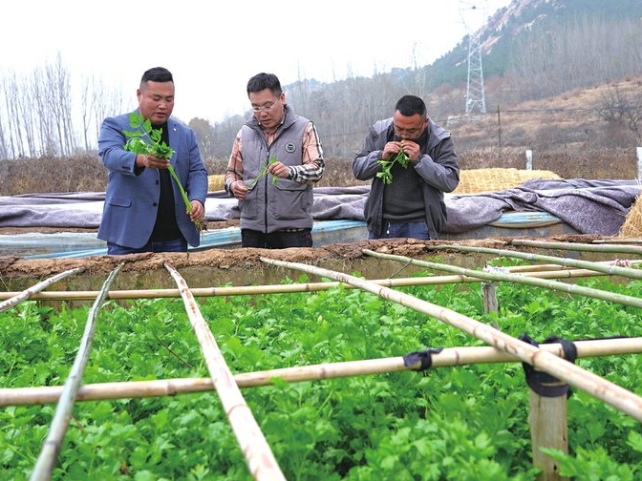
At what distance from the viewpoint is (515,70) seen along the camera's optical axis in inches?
2399

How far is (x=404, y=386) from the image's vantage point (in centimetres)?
189

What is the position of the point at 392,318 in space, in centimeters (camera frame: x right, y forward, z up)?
(32, 269, -35)

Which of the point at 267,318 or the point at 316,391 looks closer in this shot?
the point at 316,391

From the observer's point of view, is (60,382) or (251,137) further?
(251,137)

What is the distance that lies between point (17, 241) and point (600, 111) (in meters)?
39.0

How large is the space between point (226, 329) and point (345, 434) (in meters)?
0.97

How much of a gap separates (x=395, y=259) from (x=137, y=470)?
2736 mm

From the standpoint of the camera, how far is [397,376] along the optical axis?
1.91 meters

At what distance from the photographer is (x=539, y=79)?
57.6m

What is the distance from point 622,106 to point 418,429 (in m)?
40.9

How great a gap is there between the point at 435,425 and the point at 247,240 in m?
3.77

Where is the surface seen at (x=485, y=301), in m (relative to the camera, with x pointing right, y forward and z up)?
(0.90, 3.23, -0.33)

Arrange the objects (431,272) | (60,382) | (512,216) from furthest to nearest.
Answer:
(512,216)
(431,272)
(60,382)

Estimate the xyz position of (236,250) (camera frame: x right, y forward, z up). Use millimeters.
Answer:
(-638, 4552, -76)

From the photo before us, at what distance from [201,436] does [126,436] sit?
8.3 inches

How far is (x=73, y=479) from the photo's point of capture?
150 cm

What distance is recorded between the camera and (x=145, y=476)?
139 centimetres

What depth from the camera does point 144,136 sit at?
440 centimetres

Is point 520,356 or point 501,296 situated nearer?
point 520,356

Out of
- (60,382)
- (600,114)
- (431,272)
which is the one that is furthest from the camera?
(600,114)

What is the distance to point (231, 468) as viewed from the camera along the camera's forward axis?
4.87ft

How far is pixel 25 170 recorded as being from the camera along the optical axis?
20.0m
